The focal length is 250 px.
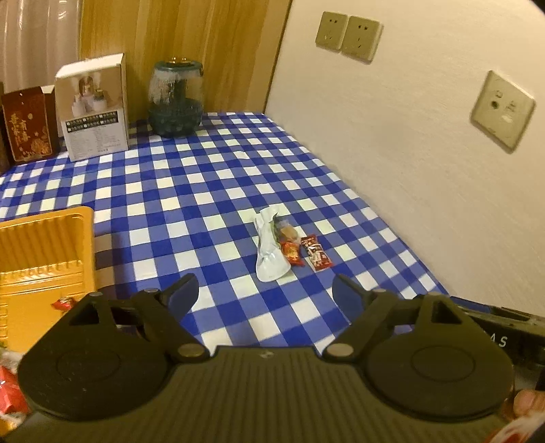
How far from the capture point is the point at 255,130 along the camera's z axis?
60.9 cm

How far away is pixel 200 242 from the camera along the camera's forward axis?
32.8cm

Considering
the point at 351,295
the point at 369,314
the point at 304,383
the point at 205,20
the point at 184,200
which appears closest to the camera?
the point at 304,383

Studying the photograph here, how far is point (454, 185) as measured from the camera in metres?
0.307

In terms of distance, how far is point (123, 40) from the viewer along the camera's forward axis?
1.266 feet

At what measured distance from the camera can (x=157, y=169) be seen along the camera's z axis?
423 millimetres

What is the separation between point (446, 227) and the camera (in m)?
0.331

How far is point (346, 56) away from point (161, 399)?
557 millimetres

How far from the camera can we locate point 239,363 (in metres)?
0.056

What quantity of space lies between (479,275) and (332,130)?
1.331 feet

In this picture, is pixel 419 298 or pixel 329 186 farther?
pixel 329 186

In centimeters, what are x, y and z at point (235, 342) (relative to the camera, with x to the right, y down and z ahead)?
(-3.1, 13.1, 23.9)

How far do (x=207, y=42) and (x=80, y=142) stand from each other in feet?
1.201

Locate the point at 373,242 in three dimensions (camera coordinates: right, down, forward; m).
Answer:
(0.178, 0.044, 0.391)

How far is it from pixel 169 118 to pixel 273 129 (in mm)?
272

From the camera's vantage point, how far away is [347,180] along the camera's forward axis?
0.504 m

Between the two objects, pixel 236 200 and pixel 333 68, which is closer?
pixel 236 200

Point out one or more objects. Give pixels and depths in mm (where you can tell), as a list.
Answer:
- white box [94, 106]: 350 mm
- white pouch [271, 245]: 318 mm
- red KitKat bar [317, 253]: 338 mm
- glass jar [175, 99]
- orange plastic tray [41, 245]
- small orange-red candy [291, 254]: 321 mm
